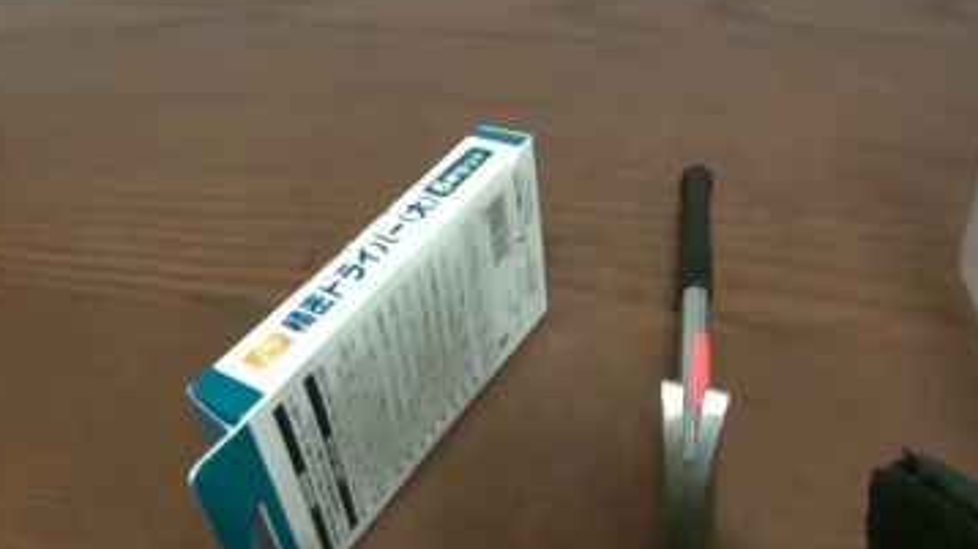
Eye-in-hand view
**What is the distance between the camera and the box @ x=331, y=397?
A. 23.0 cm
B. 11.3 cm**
A. 23.0 cm

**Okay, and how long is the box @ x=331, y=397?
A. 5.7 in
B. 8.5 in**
A. 5.7 in

